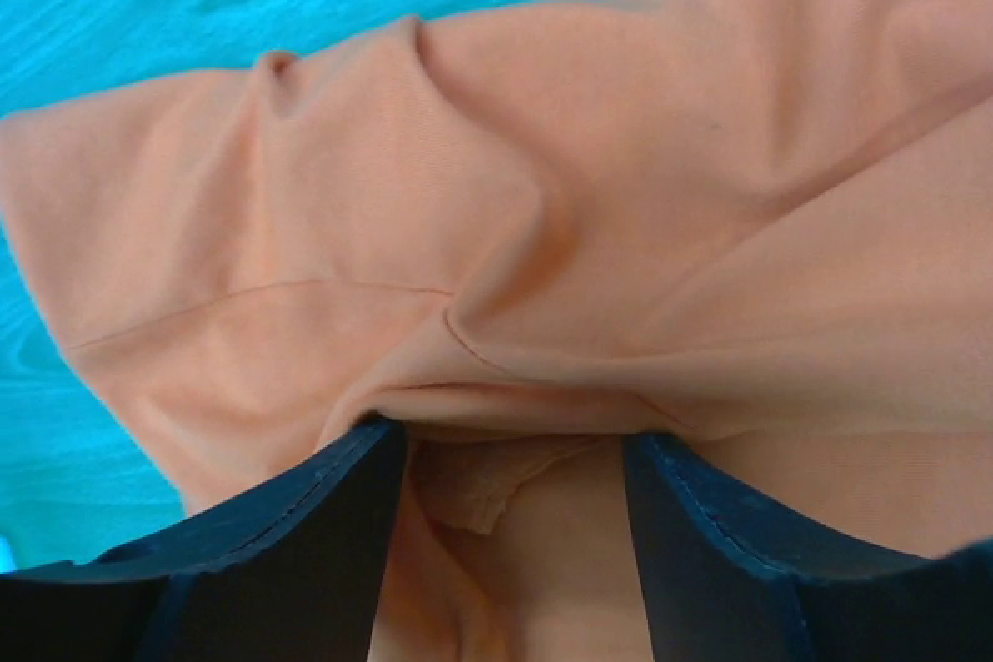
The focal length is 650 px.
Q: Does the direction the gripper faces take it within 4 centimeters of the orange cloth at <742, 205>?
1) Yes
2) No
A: 2
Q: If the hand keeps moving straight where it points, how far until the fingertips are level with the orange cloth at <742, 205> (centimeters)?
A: 1.4 centimeters
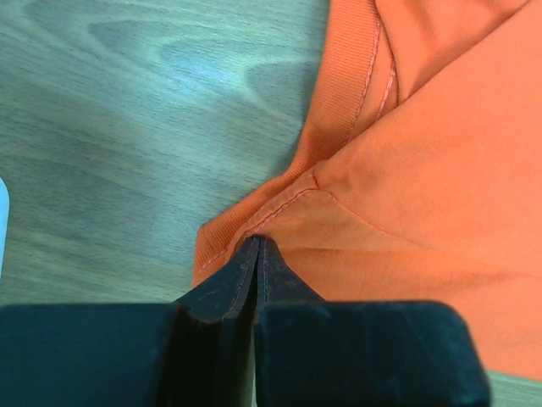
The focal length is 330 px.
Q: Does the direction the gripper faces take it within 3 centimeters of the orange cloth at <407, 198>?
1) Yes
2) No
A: 2
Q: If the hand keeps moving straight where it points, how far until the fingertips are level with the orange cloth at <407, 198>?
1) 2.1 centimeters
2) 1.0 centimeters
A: 2
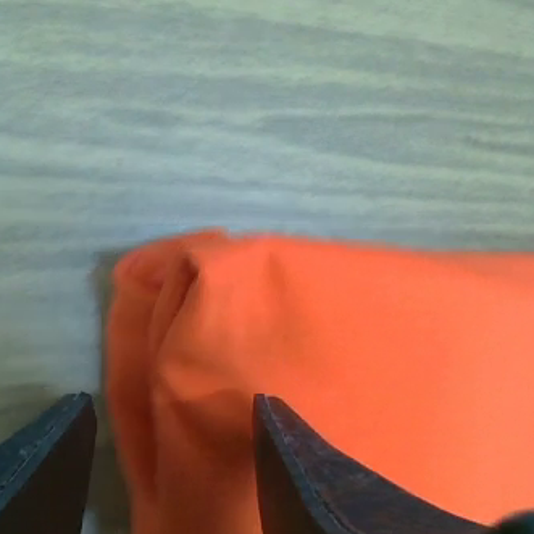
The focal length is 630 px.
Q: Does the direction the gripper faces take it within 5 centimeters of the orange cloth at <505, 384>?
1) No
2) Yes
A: 1
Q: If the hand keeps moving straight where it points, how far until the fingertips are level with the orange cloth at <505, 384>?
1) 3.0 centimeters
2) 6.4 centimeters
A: 1
